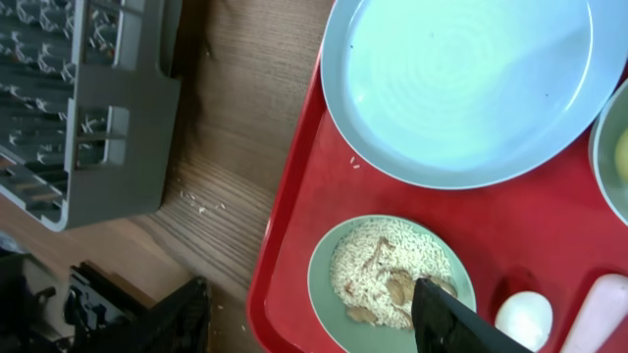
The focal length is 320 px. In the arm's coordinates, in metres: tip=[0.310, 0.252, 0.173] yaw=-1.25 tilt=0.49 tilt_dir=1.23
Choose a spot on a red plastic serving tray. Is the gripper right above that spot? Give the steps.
Red plastic serving tray: at (533, 230)
Going straight down, the gripper lands at: (399, 191)
Offset right in the image: about 0.094 m
Offset up in the image: about -0.021 m
Image right, in the arm's axes = (cos(yaw), sin(yaw)) = (cos(-1.25), sin(-1.25)) = (0.315, -0.949)
Image up, in the arm's axes = (-sin(yaw), cos(yaw)) = (0.949, 0.315)
Move = offset right * image right + offset up * image up = 0.094 * (0.315, -0.949) + (-0.021) * (0.949, 0.315) = (0.010, -0.096) m
Goal = tip + move = (0.310, 0.252) + (0.010, -0.096) = (0.320, 0.156) m
Length of the move = sqrt(0.010^2 + (-0.096)^2) = 0.097 m
Lined up (within 0.02 m)? 0.097 >= 0.02, so no
